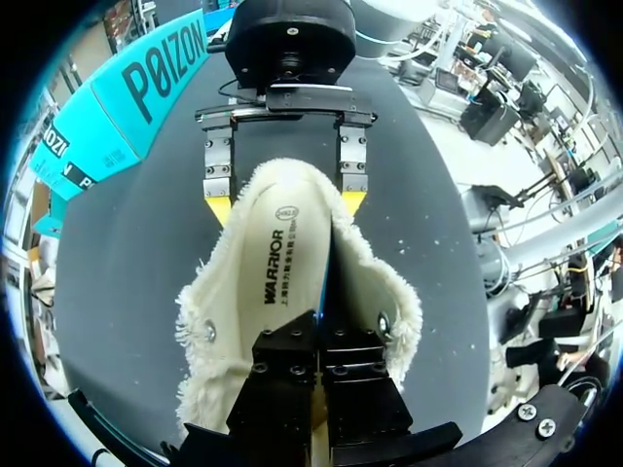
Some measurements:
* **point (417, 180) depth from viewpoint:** 20.8 cm
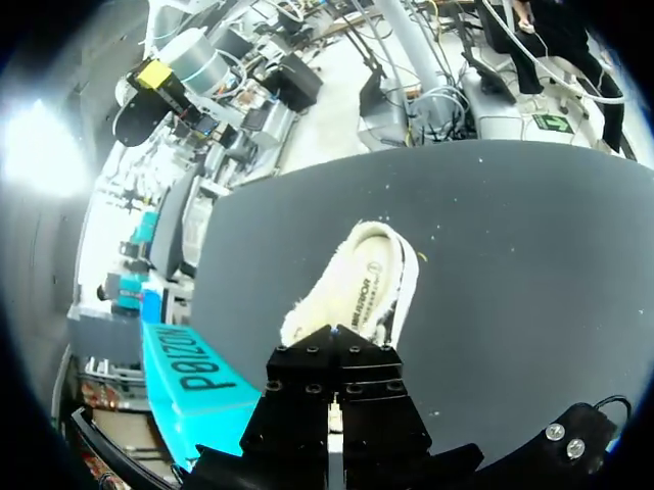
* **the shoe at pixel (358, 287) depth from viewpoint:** 19.9 cm
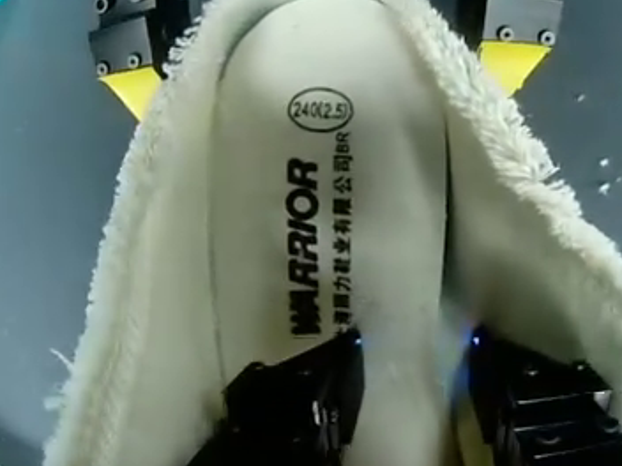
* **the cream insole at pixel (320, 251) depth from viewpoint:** 10.4 cm
